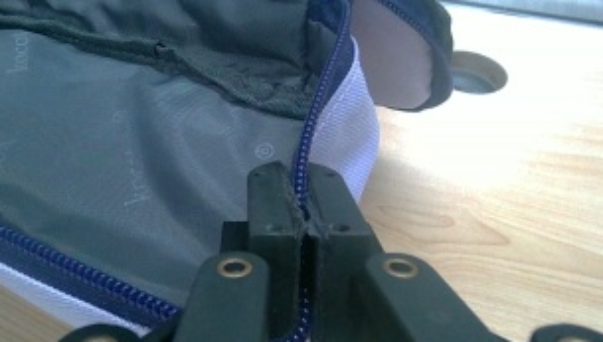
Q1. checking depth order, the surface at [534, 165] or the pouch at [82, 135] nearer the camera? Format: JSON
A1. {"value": "pouch at [82, 135]"}

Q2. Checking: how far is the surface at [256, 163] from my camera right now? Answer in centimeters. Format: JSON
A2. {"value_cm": 13.0}

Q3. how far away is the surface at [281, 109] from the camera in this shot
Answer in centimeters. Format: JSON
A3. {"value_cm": 14.7}

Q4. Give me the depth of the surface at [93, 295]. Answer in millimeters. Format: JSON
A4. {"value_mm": 86}

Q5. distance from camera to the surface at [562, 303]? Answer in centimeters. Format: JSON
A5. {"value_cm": 19.7}

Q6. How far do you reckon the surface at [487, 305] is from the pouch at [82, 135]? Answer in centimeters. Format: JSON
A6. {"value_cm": 18.0}

